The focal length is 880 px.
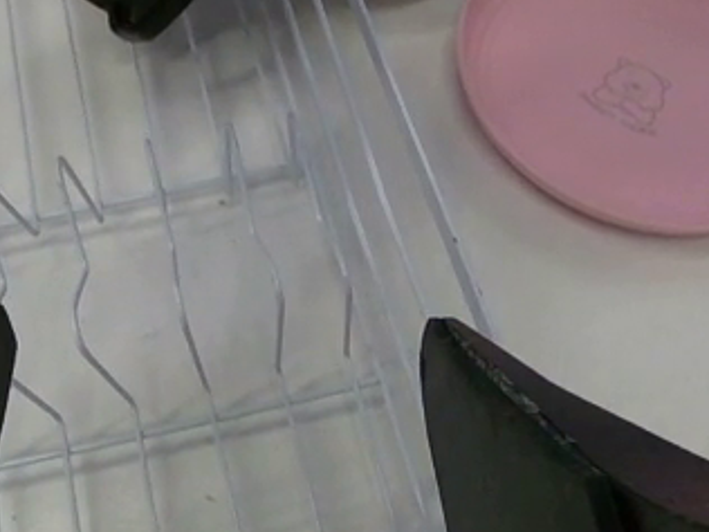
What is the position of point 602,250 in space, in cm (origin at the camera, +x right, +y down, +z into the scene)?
(11.8, -0.8, 44.1)

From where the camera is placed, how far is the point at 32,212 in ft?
1.35

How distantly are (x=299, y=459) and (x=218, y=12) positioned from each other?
0.25 meters

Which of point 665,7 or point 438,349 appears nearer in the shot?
point 438,349

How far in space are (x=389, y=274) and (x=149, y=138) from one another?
0.14 m

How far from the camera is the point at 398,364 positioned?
15.80 inches

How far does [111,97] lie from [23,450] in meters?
0.19

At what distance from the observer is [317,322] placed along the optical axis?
405 mm

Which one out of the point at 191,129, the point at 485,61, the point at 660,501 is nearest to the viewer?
the point at 660,501

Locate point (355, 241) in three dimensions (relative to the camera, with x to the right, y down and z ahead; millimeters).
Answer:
(0, -12, 427)

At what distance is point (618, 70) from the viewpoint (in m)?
0.49

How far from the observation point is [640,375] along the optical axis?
414mm

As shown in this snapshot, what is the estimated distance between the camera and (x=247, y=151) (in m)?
0.44

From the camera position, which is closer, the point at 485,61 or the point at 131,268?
the point at 131,268

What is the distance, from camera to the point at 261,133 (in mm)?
449

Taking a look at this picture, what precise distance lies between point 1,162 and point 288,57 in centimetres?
16.2

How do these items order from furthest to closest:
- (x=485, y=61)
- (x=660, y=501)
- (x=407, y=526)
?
(x=485, y=61)
(x=407, y=526)
(x=660, y=501)

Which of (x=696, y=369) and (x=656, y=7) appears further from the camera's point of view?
(x=656, y=7)

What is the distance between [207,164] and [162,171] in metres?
0.02

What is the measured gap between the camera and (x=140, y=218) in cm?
41.8

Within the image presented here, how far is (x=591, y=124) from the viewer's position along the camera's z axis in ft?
1.54

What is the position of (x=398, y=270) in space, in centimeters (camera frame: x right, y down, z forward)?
(2.0, 0.2, 42.3)

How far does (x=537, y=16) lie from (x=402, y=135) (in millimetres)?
111
